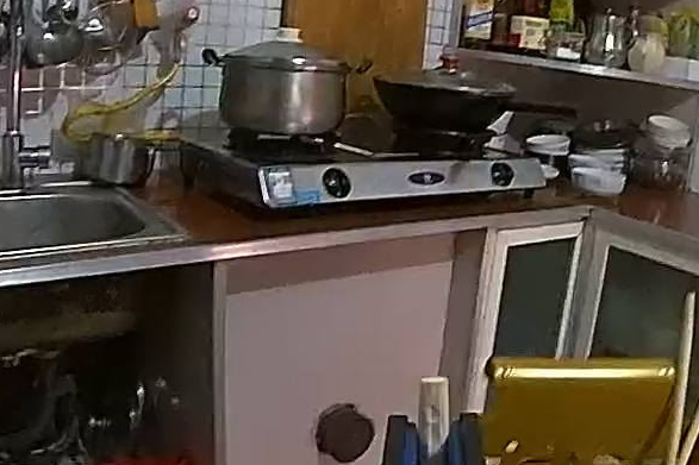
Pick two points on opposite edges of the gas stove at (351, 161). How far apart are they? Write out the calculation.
Real size ≈ 76.1 cm
Opposite edges: (182, 163), (536, 160)
Apparent size = √((536 − 182)² + (163 − 160)²) = 354 px
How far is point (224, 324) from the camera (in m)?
1.126
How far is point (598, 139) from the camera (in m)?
2.169
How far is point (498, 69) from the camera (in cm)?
209.5
